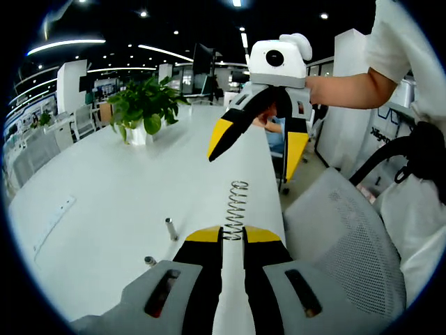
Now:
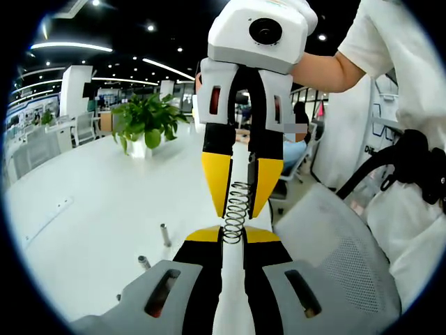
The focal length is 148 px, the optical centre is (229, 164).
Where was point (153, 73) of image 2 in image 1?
[150, 58]
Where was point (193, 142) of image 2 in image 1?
[195, 123]
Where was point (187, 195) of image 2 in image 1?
[192, 182]
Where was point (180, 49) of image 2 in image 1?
[176, 32]
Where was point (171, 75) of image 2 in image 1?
[169, 58]
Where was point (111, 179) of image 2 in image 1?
[112, 172]
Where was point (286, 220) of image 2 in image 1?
[296, 206]
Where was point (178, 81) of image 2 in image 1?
[176, 63]
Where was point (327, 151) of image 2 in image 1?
[331, 130]
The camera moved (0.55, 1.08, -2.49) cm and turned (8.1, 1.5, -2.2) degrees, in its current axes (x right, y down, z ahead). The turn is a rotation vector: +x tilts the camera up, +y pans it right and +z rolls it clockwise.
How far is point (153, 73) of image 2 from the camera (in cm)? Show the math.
Same point in image 1: (150, 58)
Lens distortion: too large to triangulate
Depth ≈ 476.7 cm
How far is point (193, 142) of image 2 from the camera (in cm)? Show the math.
Same point in image 1: (195, 123)
Lens distortion: small
Without the rotation = (195, 123) rotated by (-8.1, -1.5, 2.2) degrees = (193, 143)
Shift in y = 143 − 142 = 1 px, too small to triangulate
Depth ≈ 95.7 cm
